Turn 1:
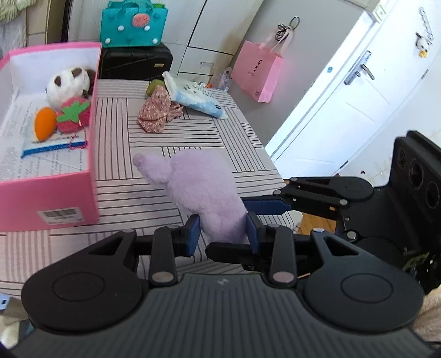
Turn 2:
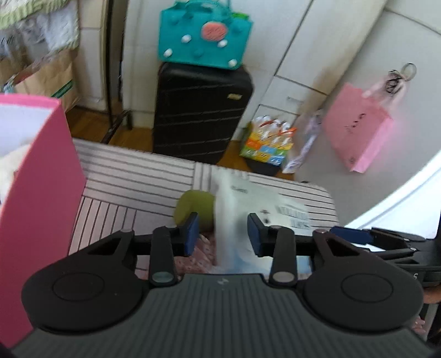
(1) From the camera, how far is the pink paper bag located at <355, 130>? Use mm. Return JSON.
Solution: {"estimate_mm": 667}
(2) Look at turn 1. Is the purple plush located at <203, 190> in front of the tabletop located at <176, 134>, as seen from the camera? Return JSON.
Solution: {"estimate": true}
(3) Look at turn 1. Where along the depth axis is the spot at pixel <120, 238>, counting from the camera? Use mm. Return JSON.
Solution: {"estimate_mm": 86}
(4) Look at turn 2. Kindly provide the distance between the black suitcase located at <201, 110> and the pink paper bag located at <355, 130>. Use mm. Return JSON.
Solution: {"estimate_mm": 606}
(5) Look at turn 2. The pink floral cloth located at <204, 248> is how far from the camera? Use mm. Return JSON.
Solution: {"estimate_mm": 146}
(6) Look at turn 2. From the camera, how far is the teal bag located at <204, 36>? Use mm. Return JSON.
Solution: {"estimate_mm": 537}
